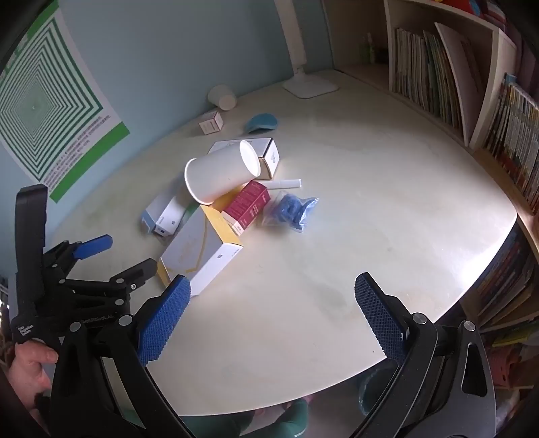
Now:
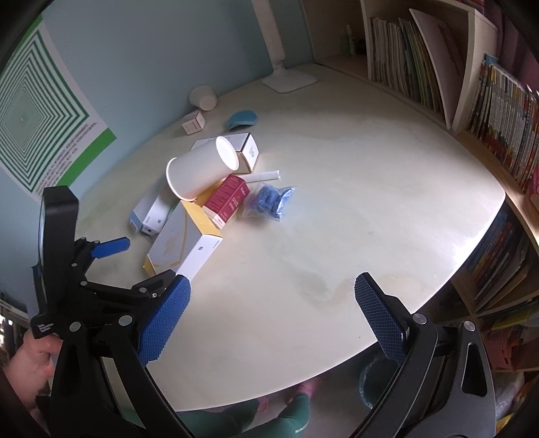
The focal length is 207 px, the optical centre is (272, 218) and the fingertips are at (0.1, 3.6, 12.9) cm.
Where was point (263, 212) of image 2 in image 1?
[284, 222]
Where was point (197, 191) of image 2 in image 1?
[216, 195]
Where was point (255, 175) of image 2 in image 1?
[275, 182]
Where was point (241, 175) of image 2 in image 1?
[262, 181]
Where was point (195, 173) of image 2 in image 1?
[215, 177]
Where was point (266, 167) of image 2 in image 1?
[286, 174]
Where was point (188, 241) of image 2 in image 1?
[206, 248]
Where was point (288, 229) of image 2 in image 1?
[308, 241]
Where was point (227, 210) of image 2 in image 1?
[247, 217]
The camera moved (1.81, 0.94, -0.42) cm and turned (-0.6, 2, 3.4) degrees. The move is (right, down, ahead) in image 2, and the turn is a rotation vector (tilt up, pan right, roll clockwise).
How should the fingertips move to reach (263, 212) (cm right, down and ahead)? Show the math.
In image 1: (284, 222)
Lens distortion: small
Corrected for the turn = (284, 222) rotated by (0.6, -2, -3.4) degrees = (277, 219)
Parallax in x = 277 − 263 = 14 px
Pixels from centre = 277 − 272 = 5 px
Depth = (focal length × move right − pixels from centre × move ahead) / parallax = (207 × 1.81 − 5 × (-0.42)) / 14 = (374.67 − (-2.1)) / 14 = 376.77 / 14 = 26.9 cm
Right of the camera = (x − centre x) × depth / focal length = (263 − 272) × 26.9 / 207 = -1.2 cm
Down from the camera = (y − centre y) × depth / focal length = (212 − 218) × 26.9 / 207 = -0.8 cm
Offset = (right, down, depth) − fingertips = (-1.2, -0.8, 26.9) − (0.1, 3.6, 12.9) = (-1.3, -4.4, 14.0) cm
Between the fingers? no
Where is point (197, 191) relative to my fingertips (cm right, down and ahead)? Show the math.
In image 1: (216, 195)
Lens distortion: too large to triangulate
Depth by eye ≈ 28.6 cm
Right of the camera ≈ -10.9 cm
Down from the camera ≈ -4.0 cm
Offset = (right, down, depth) − fingertips = (-10.9, -4.0, 28.6) − (0.1, 3.6, 12.9) = (-11.0, -7.6, 15.7) cm
Between the fingers? no
